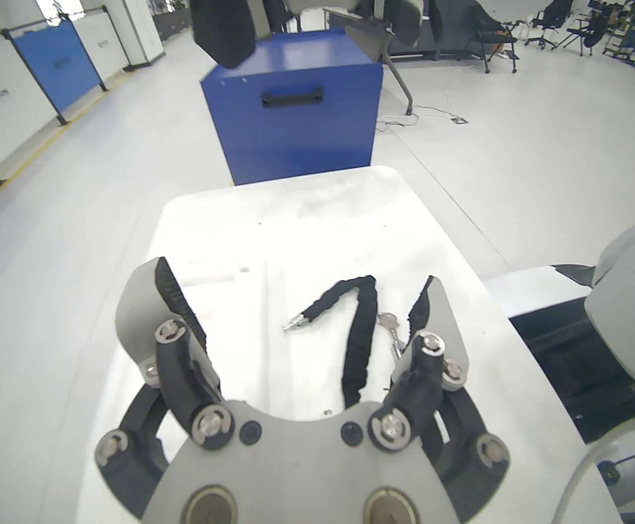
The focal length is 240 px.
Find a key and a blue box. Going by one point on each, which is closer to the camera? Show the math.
Key: at (389, 320), depth: about 35.3 cm
Blue box: at (292, 124), depth: about 57.1 cm
Depths: 35.3 < 57.1
Answer: key
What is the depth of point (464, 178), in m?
1.562
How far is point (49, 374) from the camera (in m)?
0.948
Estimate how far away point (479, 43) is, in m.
3.131
